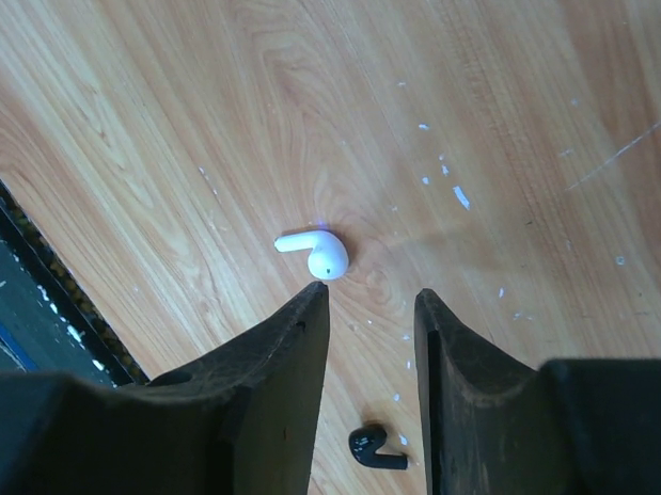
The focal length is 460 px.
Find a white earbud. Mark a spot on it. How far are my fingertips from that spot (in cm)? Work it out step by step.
Where the fingertips would meet: pixel (370, 292), depth ≈ 14.9 cm
White earbud: pixel (328, 259), depth ≈ 17.0 cm
Forward = object depth - fingertip depth = 17.0 - 14.9 = 2.1 cm
Right of the fingertips ≈ -1.6 cm
Down from the fingertips ≈ -0.9 cm
Distance = √(forward² + right² + down²) = √(2.1² + (-1.6)² + (-0.9)²) = 2.8 cm
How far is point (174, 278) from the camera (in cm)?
21.7
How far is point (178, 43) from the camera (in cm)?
16.2
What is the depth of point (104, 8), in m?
0.165
